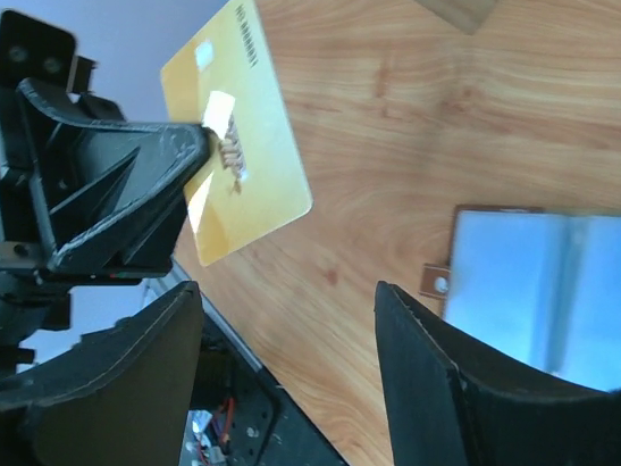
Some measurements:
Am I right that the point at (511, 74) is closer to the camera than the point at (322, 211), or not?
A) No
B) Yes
B) Yes

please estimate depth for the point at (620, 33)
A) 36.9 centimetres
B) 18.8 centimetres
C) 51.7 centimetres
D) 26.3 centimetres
D) 26.3 centimetres

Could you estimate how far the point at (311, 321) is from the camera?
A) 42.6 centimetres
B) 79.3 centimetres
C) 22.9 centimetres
A) 42.6 centimetres

